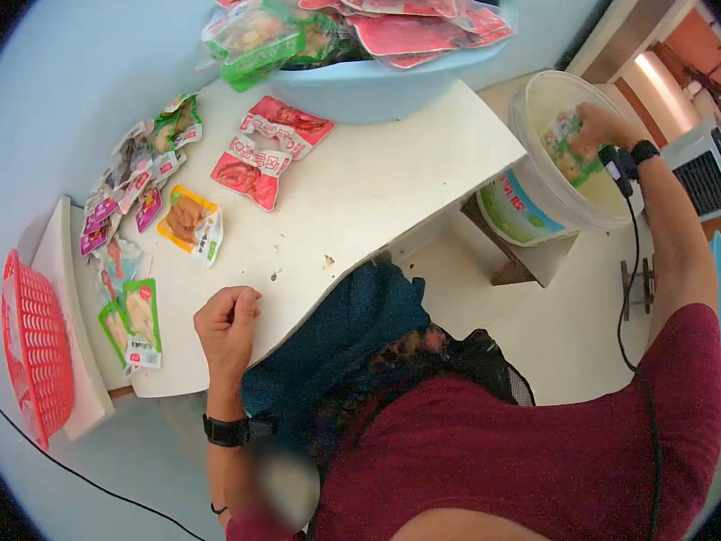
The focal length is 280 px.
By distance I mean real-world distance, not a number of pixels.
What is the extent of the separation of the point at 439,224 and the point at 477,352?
542 millimetres

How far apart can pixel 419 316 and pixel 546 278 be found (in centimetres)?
38.6

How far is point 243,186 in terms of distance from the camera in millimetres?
333

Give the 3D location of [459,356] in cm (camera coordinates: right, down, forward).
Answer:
(16.3, 14.3, 42.5)

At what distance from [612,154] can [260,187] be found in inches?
18.22

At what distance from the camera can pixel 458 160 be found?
0.321 meters

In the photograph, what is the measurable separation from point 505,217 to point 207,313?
574mm

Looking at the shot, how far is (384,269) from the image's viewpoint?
0.487 meters

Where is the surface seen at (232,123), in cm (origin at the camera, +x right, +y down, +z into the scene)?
(-19.6, -22.1, 34.4)

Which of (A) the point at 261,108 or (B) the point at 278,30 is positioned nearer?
(B) the point at 278,30

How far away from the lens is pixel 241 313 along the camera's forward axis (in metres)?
0.283

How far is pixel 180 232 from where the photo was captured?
33.7cm

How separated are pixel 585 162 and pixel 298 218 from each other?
1.524 feet

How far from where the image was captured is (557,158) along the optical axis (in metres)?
0.367

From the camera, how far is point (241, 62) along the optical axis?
0.154 meters

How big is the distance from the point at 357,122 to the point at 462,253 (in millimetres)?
698

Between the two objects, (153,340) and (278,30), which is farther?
(153,340)

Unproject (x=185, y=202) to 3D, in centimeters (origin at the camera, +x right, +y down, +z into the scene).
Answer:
(-25.4, -9.6, 33.6)

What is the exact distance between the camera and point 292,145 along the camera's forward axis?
336 millimetres

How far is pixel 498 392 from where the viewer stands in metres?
0.377
